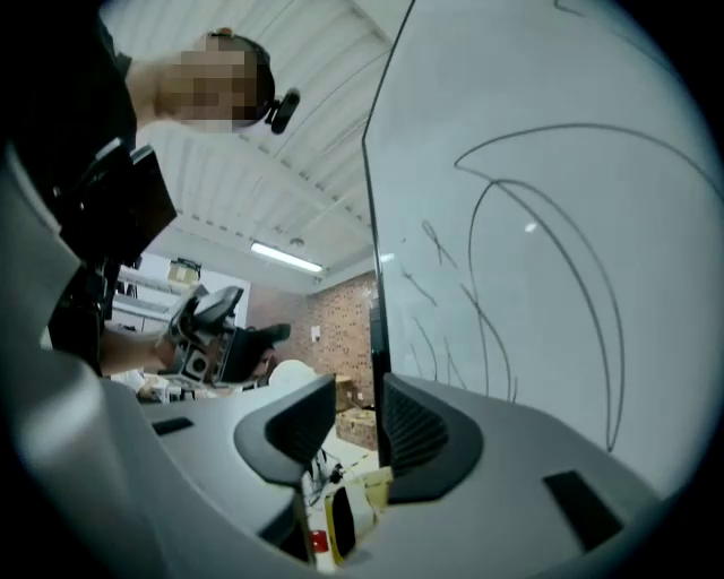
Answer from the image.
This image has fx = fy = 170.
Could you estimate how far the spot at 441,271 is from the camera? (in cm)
That's 12.5 cm.

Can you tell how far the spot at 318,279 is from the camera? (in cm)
Approximately 396.2 cm.

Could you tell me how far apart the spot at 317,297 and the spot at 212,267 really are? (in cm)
It comes to 221.1 cm.

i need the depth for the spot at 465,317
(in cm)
Roughly 10.0 cm.

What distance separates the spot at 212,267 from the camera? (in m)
2.453 m or so.

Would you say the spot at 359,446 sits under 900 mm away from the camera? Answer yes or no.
No.

